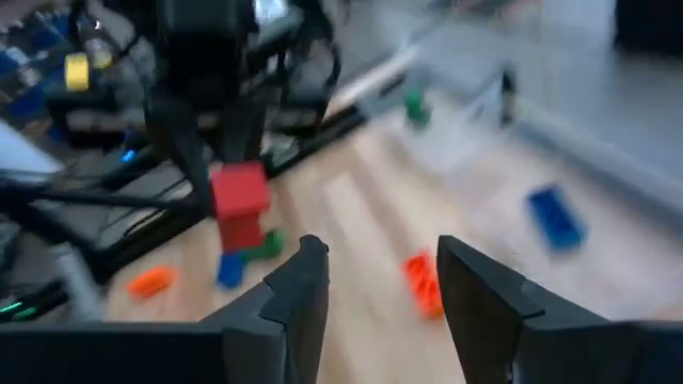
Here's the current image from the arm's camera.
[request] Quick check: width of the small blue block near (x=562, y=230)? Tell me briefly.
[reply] Somewhere near 3.0 cm.
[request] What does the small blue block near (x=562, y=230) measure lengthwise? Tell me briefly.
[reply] Roughly 6.4 cm at its longest.
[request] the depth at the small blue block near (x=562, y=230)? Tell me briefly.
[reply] It's roughly 32.3 cm from the lens.
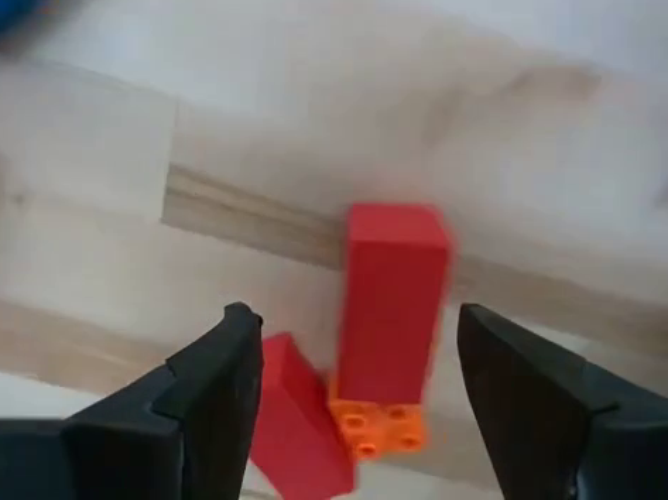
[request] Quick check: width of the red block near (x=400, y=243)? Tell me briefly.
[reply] Somewhere near 2.8 cm.
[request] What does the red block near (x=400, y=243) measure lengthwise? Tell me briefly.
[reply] Roughly 6.7 cm at its longest.
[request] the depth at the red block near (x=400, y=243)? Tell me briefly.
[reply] It's roughly 12.9 cm from the lens.
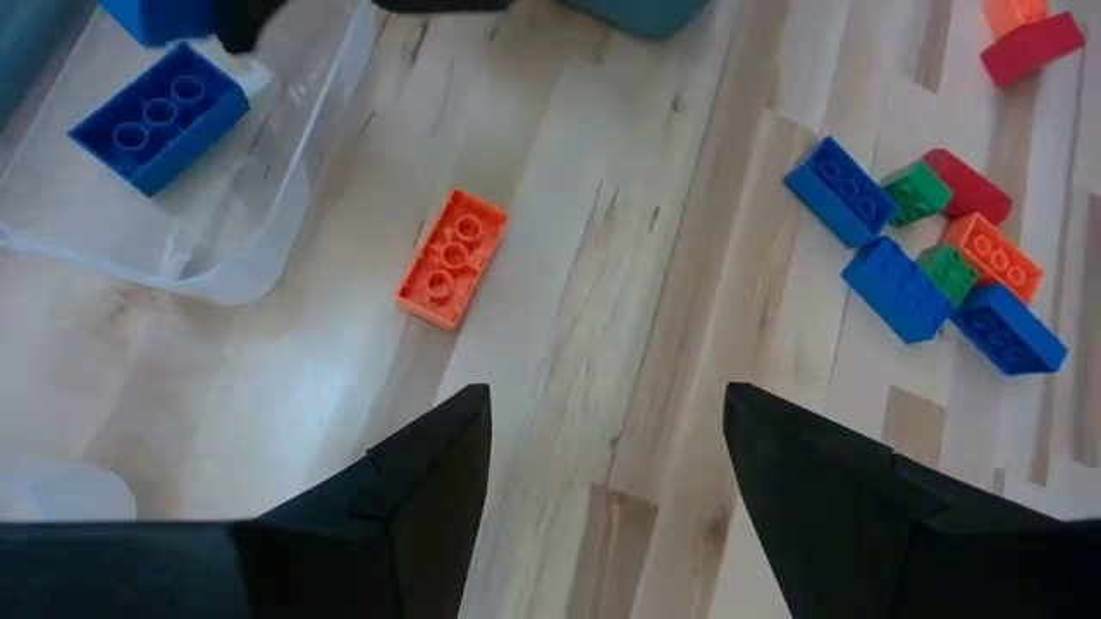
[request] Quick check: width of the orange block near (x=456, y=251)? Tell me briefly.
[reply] Somewhere near 3.1 cm.
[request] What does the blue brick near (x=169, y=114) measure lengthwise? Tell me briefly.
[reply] Roughly 6.4 cm at its longest.
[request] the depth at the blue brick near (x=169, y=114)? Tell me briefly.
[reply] It's roughly 24.9 cm from the lens.
